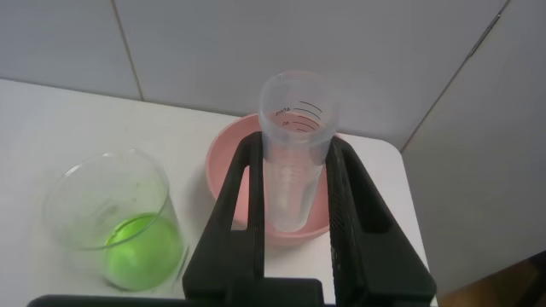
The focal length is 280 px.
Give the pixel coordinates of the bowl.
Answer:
[223, 162]

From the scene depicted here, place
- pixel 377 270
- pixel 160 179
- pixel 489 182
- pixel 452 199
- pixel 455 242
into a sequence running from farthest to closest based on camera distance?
1. pixel 455 242
2. pixel 452 199
3. pixel 489 182
4. pixel 160 179
5. pixel 377 270

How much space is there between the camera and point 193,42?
0.333m

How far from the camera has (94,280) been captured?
0.249 metres

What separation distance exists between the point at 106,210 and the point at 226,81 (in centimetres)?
21.1

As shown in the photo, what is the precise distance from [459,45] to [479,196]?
1.033 feet

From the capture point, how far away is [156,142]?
361mm

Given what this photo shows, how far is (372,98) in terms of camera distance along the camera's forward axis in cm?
36.6

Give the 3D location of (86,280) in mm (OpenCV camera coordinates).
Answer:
(-167, 113, 248)

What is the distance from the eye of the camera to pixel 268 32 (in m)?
0.314

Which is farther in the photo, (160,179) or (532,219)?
(532,219)

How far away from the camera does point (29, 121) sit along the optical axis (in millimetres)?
360

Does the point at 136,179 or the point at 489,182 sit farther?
the point at 489,182

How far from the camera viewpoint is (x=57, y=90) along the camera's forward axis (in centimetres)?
40.4

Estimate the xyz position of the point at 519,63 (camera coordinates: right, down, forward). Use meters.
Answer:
(0.279, -0.104, 0.308)

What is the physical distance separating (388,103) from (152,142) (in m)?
0.317

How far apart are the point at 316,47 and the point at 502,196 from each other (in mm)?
435

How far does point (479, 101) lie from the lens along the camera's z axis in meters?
0.350
